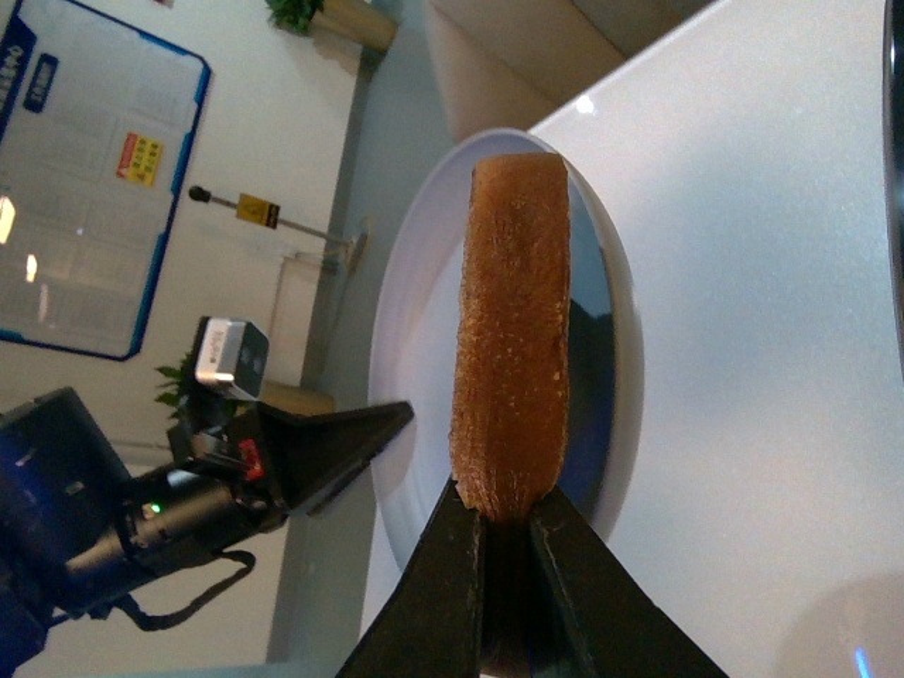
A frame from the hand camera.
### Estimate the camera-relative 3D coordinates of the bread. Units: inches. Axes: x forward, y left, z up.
3.4, -0.3, -0.3

